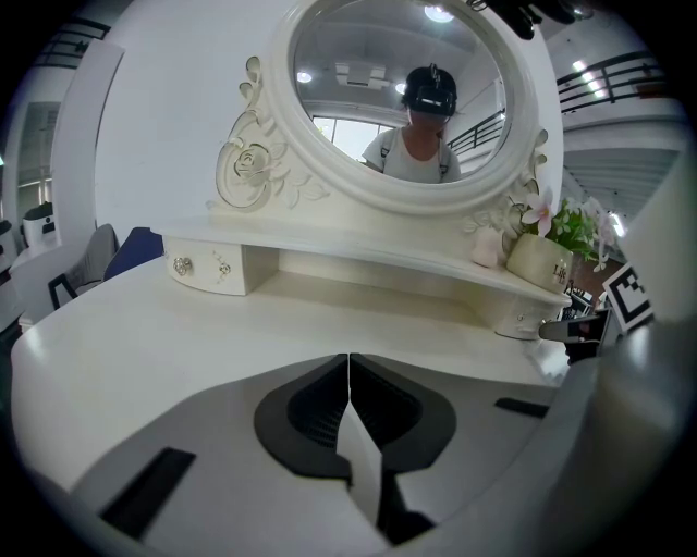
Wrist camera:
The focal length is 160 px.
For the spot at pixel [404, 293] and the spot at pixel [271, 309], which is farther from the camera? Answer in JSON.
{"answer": "spot at pixel [404, 293]"}
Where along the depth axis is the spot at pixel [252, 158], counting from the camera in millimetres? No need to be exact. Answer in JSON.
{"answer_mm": 219}
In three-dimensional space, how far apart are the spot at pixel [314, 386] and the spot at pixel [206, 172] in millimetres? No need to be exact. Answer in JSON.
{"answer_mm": 397}
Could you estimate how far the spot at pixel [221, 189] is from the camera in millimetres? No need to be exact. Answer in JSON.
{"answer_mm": 243}
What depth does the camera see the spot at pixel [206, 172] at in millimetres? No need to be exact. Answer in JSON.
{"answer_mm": 230}
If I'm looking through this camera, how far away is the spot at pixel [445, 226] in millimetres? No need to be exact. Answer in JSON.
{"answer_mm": 253}
